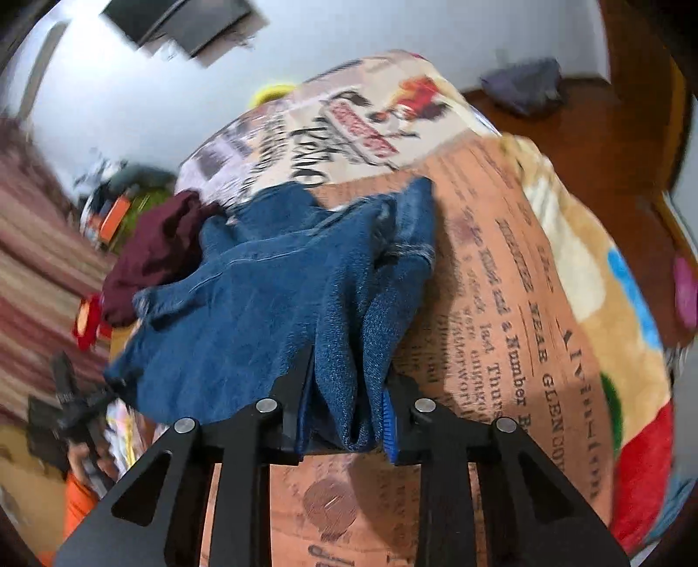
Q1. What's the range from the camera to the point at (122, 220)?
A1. Roughly 117.2 centimetres from the viewpoint.

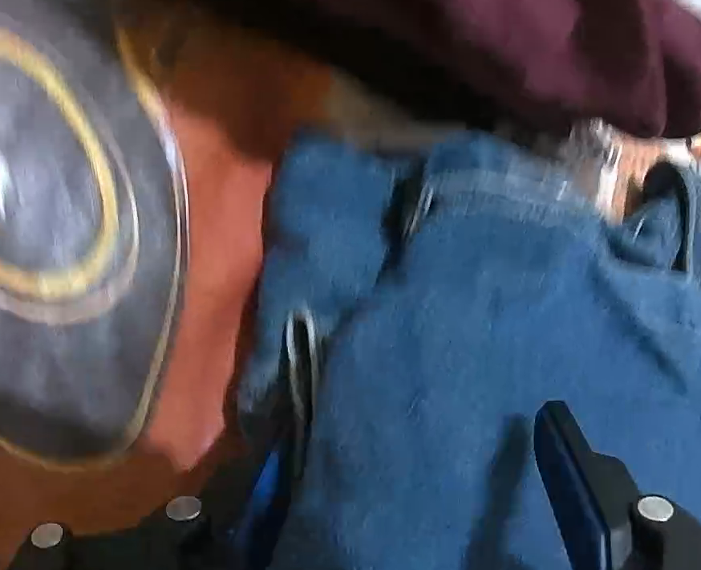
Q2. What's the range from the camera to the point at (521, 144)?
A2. Roughly 20.0 centimetres from the viewpoint.

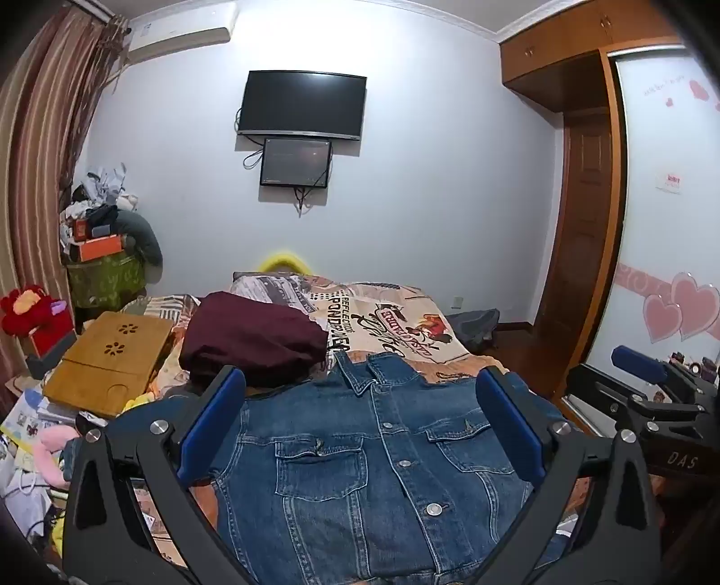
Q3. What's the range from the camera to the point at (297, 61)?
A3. Roughly 122.3 centimetres from the viewpoint.

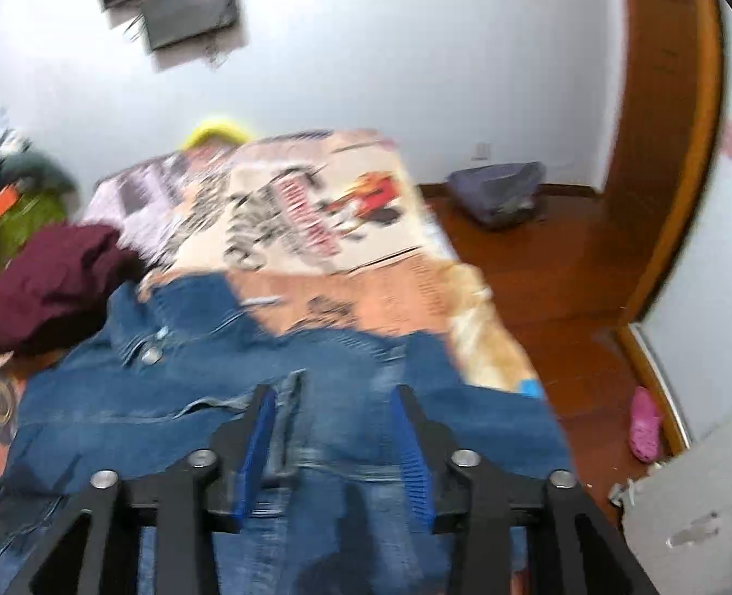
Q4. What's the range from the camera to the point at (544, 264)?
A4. Roughly 125.1 centimetres from the viewpoint.

